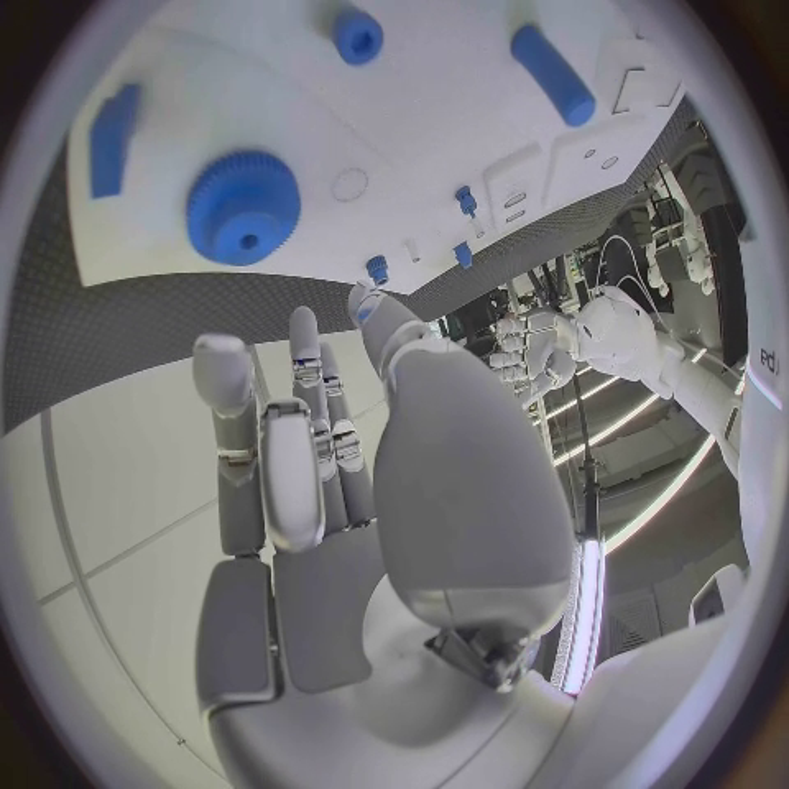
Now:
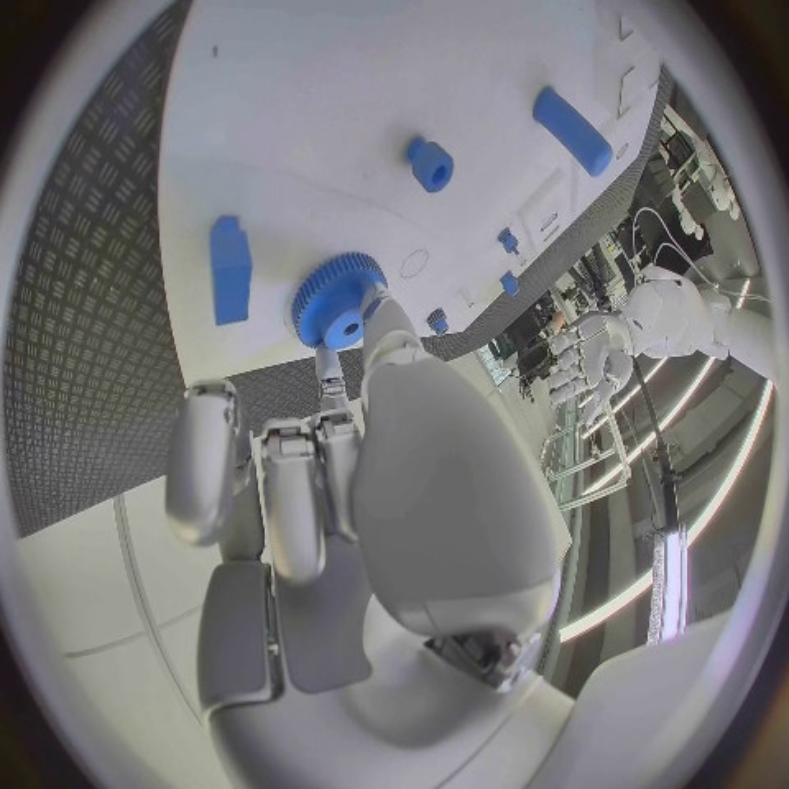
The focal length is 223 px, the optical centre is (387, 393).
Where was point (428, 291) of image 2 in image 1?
[366, 228]
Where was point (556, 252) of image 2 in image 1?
[518, 244]
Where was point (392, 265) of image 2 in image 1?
[320, 178]
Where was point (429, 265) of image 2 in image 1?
[368, 194]
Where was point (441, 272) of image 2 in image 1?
[383, 208]
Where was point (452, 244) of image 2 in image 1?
[399, 177]
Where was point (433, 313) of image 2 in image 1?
[373, 258]
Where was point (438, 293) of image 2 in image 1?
[379, 235]
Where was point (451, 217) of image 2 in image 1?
[398, 141]
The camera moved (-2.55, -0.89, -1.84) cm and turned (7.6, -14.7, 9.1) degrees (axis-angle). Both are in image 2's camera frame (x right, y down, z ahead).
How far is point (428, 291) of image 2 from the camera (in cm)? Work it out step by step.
Match in image 1: (366, 228)
Lens distortion: too large to triangulate
Depth ≈ 18.6 cm
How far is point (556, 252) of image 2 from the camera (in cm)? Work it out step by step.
Match in image 1: (518, 244)
Lens distortion: too large to triangulate
Depth ≈ 30.1 cm
